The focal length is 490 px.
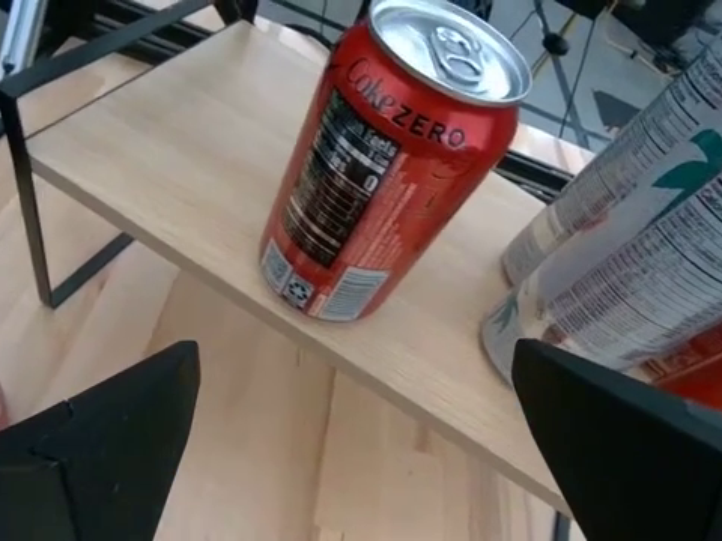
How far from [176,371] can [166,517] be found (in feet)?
0.795

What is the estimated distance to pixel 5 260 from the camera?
0.322m

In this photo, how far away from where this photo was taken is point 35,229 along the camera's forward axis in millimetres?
252

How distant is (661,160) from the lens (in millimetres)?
177

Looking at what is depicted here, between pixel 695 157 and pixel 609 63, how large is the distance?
390.9 cm

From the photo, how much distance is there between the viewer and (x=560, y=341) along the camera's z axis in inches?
8.46

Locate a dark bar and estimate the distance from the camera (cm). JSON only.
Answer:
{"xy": [27, 196], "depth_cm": 23.2}

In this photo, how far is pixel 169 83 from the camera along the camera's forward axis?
0.903 feet

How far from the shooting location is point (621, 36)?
3695 millimetres

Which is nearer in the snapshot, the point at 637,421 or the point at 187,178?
the point at 637,421

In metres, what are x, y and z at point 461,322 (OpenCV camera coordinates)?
(0.052, 0.027, 0.261)

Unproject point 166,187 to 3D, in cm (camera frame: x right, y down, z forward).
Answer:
(-9.7, -4.2, 23.5)

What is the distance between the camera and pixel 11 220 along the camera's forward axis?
0.341 meters

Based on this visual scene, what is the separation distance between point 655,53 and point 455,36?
437.1cm

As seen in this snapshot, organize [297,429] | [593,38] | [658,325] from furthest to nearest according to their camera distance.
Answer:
[593,38]
[297,429]
[658,325]

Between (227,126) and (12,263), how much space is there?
0.635 ft

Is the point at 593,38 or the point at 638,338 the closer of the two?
the point at 638,338

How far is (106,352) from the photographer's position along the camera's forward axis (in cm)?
31.6

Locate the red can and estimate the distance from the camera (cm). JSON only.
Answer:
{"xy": [388, 166], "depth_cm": 14.7}
